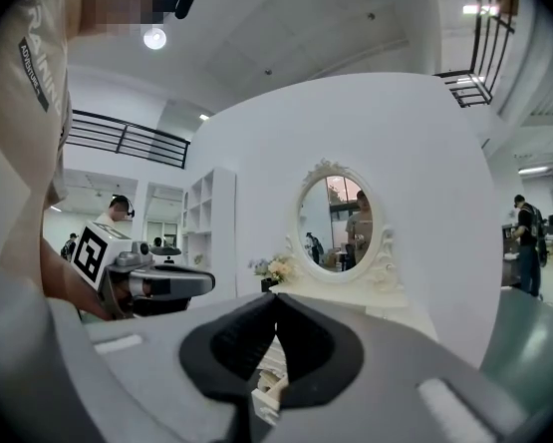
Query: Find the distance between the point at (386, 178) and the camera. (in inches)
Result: 26.6 inches
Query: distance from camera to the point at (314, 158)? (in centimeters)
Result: 97.9 centimeters
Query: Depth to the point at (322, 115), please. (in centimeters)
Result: 95.7 centimeters
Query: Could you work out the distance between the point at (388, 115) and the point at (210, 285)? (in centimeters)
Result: 115.2 centimeters
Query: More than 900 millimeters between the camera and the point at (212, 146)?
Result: yes
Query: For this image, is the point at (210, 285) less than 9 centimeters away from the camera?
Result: no
